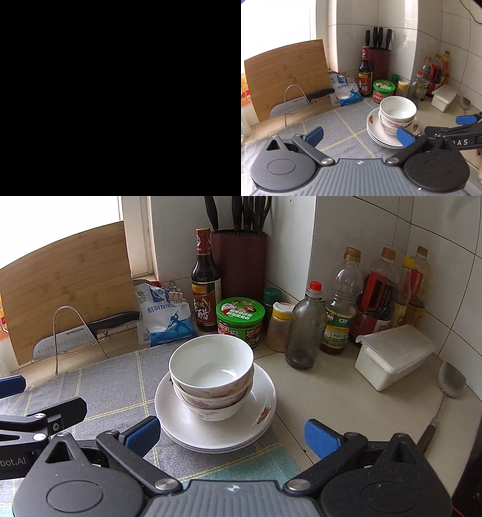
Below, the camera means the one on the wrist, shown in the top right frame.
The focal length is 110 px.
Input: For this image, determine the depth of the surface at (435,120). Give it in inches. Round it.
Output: 16 inches.
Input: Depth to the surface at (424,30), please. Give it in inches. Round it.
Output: 15 inches.
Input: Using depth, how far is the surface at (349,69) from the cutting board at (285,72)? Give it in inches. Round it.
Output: 13 inches.
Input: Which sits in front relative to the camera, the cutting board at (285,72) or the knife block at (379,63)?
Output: The cutting board.
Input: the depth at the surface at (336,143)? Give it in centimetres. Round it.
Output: 33 centimetres.
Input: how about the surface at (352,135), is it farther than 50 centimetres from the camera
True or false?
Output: False.
